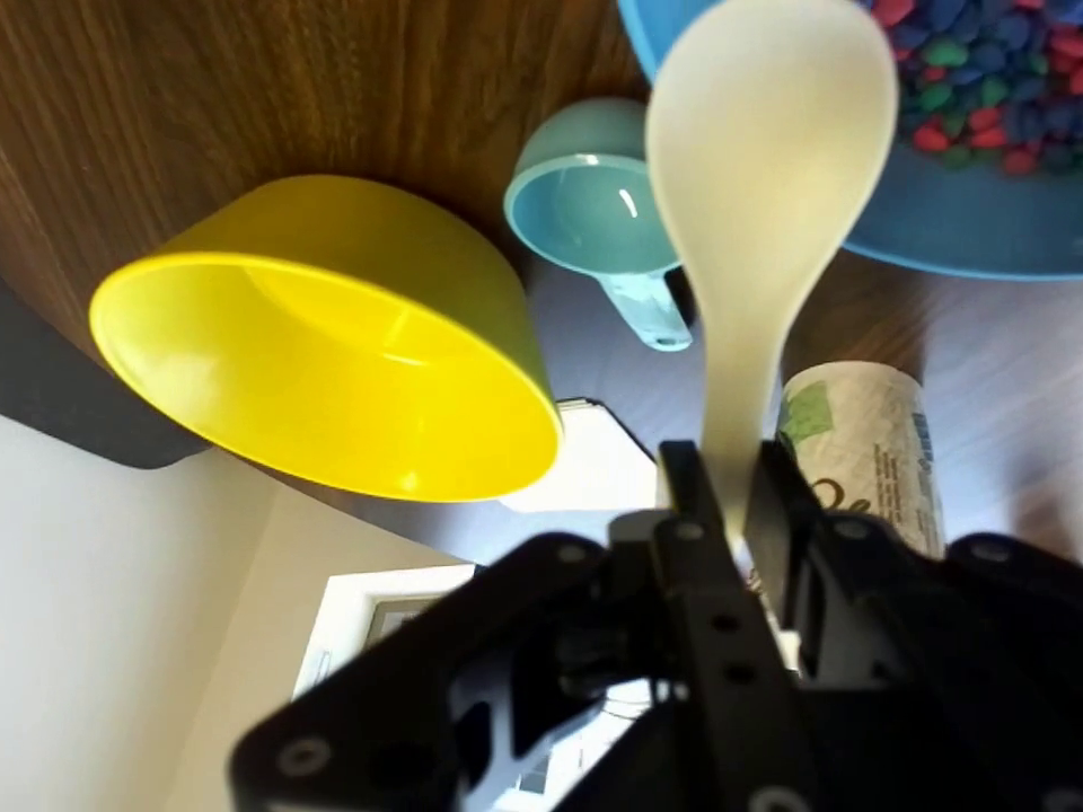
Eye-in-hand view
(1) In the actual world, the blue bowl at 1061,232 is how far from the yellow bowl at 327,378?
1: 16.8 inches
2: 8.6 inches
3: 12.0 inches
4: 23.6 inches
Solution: 3
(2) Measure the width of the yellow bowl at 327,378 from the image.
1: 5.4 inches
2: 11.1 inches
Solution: 1
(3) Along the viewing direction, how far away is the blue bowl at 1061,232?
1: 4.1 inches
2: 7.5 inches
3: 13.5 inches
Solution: 2
